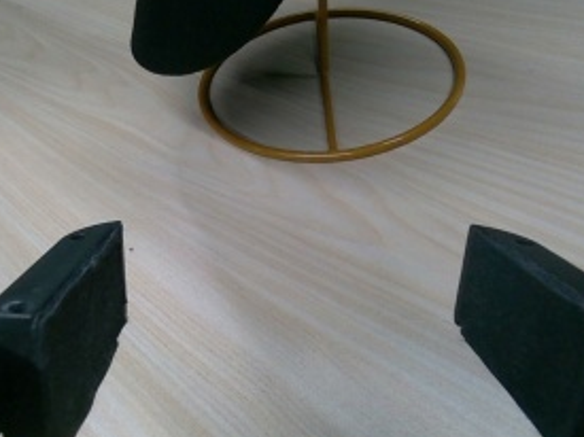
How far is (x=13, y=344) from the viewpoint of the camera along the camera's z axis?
60mm

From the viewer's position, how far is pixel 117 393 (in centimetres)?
17.0

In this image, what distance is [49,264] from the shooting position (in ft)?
0.239

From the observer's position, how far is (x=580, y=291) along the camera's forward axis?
0.241 feet

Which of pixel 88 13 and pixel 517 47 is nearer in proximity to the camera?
pixel 517 47

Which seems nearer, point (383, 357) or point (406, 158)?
point (383, 357)

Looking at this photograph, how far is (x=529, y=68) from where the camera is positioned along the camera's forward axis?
274mm

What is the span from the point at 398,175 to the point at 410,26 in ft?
0.455

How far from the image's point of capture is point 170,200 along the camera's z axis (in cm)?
23.4

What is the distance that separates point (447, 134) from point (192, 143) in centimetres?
13.8

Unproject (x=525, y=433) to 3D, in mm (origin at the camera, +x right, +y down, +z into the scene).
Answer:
(73, 68, 152)

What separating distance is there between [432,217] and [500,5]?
0.653 feet

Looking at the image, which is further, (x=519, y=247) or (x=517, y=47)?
(x=517, y=47)

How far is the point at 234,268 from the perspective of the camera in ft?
0.665

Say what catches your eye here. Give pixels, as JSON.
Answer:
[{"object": "ring", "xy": [332, 88]}]

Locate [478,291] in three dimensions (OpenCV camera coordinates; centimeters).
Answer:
(3.7, 1.4, 9.5)

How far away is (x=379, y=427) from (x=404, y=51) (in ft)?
0.748

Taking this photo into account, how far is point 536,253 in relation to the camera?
0.284ft
